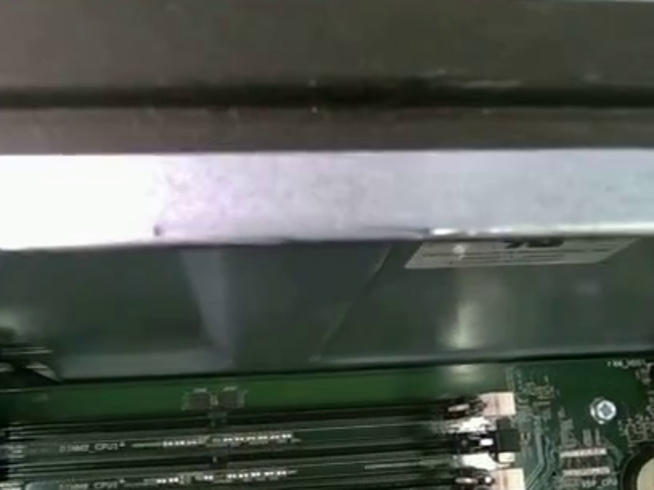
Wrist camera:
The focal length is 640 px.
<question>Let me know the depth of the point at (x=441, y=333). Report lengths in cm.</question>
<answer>The point at (x=441, y=333) sits about 14.8 cm away.</answer>
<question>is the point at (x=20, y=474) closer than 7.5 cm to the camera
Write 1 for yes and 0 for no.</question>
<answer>0</answer>
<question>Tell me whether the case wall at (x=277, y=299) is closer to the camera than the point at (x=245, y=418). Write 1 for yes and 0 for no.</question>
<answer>1</answer>
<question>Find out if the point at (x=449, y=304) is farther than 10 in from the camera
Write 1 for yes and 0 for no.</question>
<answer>0</answer>
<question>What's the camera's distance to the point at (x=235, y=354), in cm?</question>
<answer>Looks like 15.8 cm.</answer>
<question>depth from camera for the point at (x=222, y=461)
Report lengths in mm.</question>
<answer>Around 175 mm.</answer>
